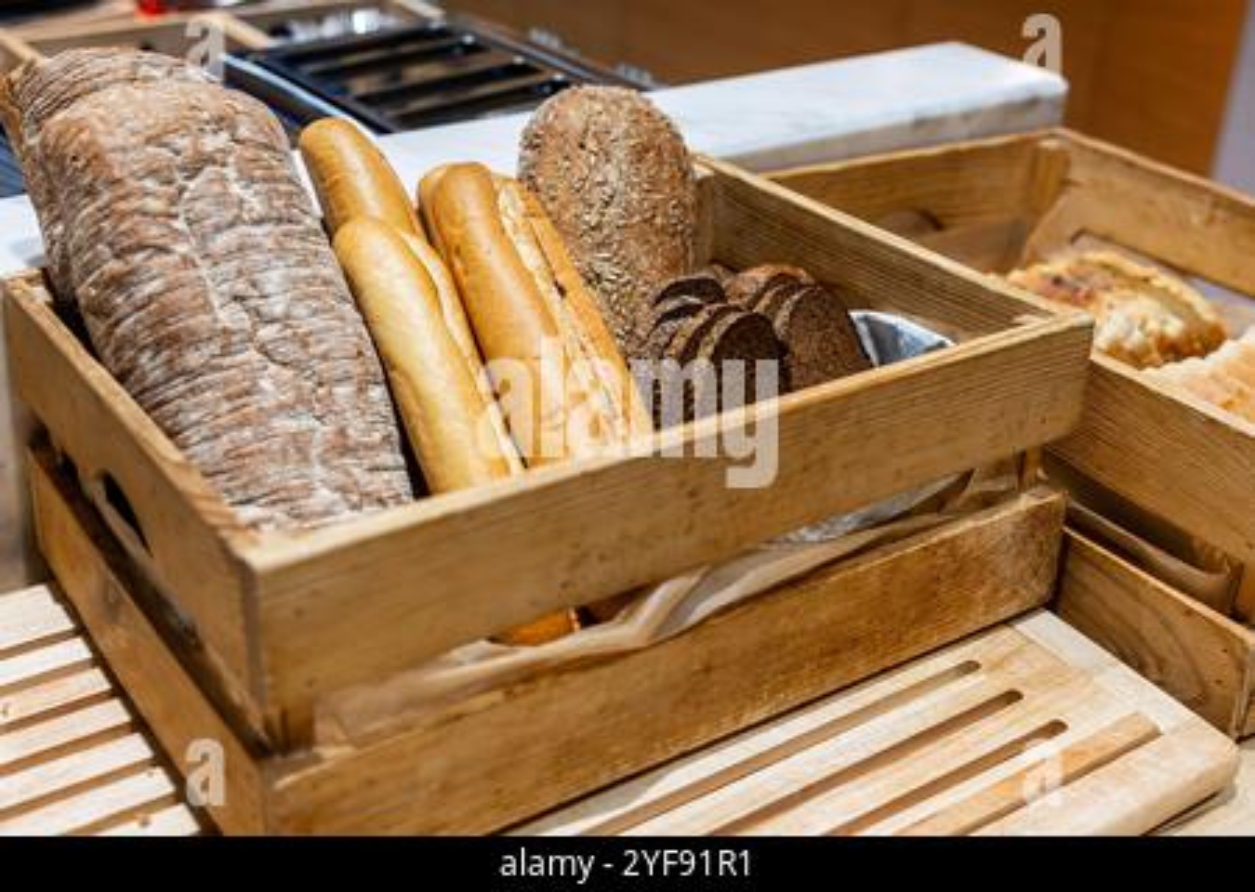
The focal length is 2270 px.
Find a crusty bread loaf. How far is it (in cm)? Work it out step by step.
Location: (389, 202)
Edge pixels: (319, 121), (520, 469)
Apparent span = sqrt((520 - 319)**2 + (469 - 121)**2) = 402 px
True span ~ 23.5 cm
Depth = focal length * true span / apparent span = 2270 * 23.5 / 402 = 132.7 cm
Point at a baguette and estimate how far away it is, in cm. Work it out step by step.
Location: (430, 380)
Edge pixels: (358, 218), (548, 636)
Apparent span = sqrt((548 - 358)**2 + (636 - 218)**2) = 459 px
True span ~ 24.9 cm
Depth = focal length * true span / apparent span = 2270 * 24.9 / 459 = 123.1 cm
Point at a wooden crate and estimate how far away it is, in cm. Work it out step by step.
Location: (567, 701)
Edge pixels: (149, 717), (1044, 600)
Apparent span = sqrt((1044 - 149)**2 + (717 - 600)**2) = 903 px
True span ~ 48.8 cm
Depth = focal length * true span / apparent span = 2270 * 48.8 / 903 = 122.7 cm
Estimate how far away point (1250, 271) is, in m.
1.652
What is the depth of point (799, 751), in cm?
126.5
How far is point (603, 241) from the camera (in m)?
1.388
